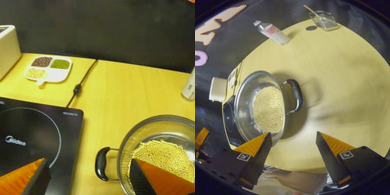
Estimate depth: the steel pot at (172, 128). (Unit: meters)
Answer:
Approx. 0.341 meters
The surface at (3, 123) is how far from the steel pot at (172, 128) in meters?
Answer:
Approx. 0.378 meters
Is it the case that the surface at (174, 44) lies farther from the camera than the black induction cooktop at (17, 141)? Yes or no?
Answer:
Yes
Tell me how far into the scene the surface at (116, 172) sits, measured from the camera. (Unit: meters)
Answer:
Approx. 0.313 meters
Between the surface at (34, 191) and the surface at (94, 148), which is further from where the shot was taken?
Answer:
The surface at (94, 148)
Along the viewing direction, how far away is the surface at (146, 140) in meters?
Answer:
Approx. 0.339 meters
checking depth order, the surface at (106, 113) or the surface at (3, 123) nearer the camera?
Answer:
The surface at (3, 123)
Tell me how far it is between the surface at (34, 191) and the black induction cooktop at (17, 141). (Unit: meters)
Answer:
Approx. 0.234 meters
